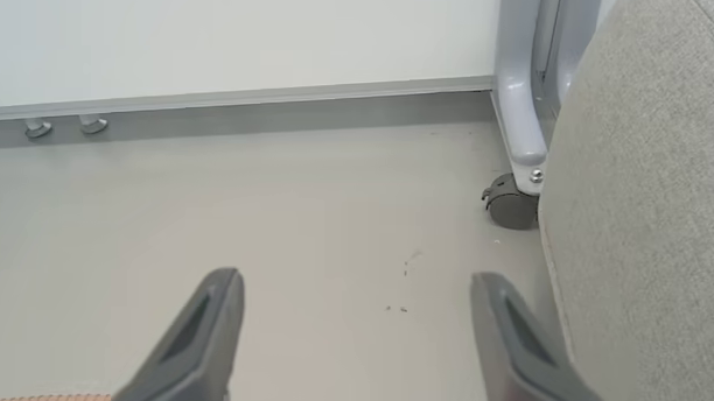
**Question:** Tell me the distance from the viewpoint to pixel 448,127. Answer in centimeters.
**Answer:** Somewhere near 77.5 cm.

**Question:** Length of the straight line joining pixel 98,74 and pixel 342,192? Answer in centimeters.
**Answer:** About 35.0 cm.

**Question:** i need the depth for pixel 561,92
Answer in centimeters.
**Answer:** Pixel 561,92 sits about 67.6 cm away.

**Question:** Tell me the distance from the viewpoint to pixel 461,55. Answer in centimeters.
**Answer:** 71.0 cm or so.

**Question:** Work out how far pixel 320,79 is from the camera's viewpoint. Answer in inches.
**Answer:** It's 28.9 in away.

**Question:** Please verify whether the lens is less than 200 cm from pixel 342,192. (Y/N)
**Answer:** Y.

